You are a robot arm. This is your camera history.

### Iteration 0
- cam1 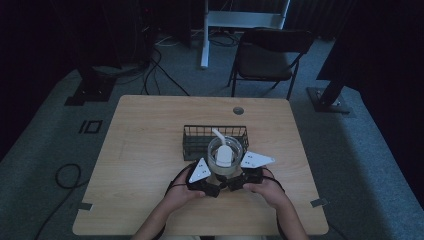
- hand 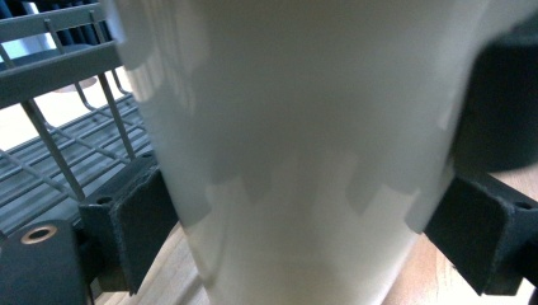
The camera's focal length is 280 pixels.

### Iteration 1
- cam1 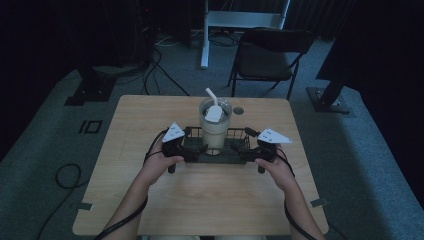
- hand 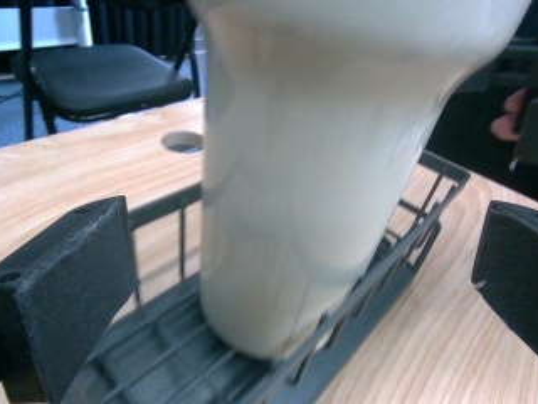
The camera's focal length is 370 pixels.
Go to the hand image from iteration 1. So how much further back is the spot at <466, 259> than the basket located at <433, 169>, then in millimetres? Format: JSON {"answer_mm": 79}
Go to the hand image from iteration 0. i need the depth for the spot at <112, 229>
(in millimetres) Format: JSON {"answer_mm": 65}
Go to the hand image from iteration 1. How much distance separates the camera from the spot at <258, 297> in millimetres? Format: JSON {"answer_mm": 145}
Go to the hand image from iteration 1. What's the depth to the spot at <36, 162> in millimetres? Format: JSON {"answer_mm": 341}
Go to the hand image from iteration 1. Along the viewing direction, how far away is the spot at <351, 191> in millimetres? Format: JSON {"answer_mm": 118}
